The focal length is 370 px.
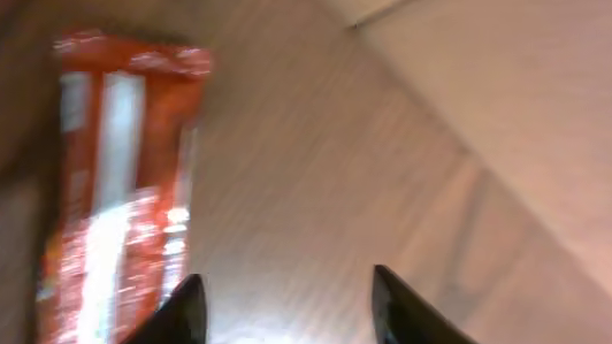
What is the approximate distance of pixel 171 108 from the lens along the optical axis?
0.166 m

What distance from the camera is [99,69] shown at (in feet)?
0.488

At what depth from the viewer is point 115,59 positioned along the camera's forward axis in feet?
0.496

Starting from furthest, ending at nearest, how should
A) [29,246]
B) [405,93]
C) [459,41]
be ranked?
[405,93]
[459,41]
[29,246]

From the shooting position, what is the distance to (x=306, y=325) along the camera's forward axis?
209mm

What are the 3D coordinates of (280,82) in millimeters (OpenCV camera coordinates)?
(-14, -48, 199)

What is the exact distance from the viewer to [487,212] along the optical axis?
28.4cm

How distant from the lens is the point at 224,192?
0.184m

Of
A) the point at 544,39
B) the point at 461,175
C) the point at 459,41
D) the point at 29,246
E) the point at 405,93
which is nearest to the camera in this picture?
the point at 29,246

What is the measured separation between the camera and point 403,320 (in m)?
0.073

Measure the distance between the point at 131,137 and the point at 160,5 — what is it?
0.064m

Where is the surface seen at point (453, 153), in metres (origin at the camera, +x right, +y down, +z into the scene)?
(0.102, -0.013, 0.266)

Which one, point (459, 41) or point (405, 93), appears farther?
point (405, 93)

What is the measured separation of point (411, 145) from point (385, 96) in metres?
0.037

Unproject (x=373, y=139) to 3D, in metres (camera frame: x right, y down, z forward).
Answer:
(0.040, -0.020, 0.231)

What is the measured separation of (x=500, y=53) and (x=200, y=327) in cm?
19.1

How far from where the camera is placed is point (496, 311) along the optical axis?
0.950 feet

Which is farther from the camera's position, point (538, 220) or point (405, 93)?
point (538, 220)

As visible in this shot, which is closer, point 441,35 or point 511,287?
point 441,35

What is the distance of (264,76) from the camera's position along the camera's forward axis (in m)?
0.194

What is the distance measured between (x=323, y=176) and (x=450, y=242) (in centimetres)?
11.3

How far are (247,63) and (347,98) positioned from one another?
6.4 cm

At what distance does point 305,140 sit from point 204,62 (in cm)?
6.8
